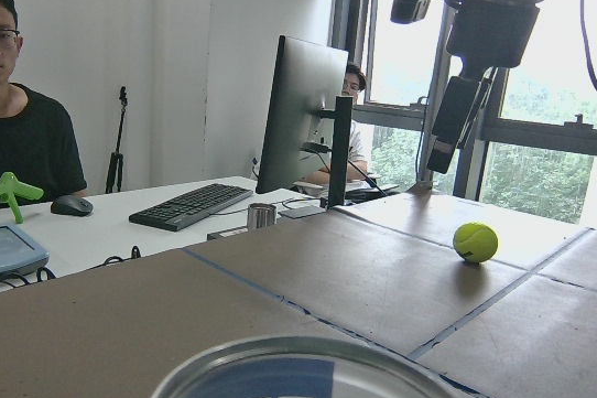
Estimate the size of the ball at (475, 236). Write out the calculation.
True span: about 6.4 cm
Edges: (475, 222), (475, 261)
Apparent span = 261 - 222 = 39 px
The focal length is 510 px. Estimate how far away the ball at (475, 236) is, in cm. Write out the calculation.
Distance = focal length * true span / apparent span = 510 * 6.4 / 39 = 83.7 cm
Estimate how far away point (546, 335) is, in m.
0.615
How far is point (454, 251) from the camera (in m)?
0.900
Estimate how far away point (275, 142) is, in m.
1.079
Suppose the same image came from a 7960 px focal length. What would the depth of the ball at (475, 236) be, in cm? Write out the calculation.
Distance = focal length * true span / apparent span = 7960 * 6.4 / 39 = 1306.3 cm
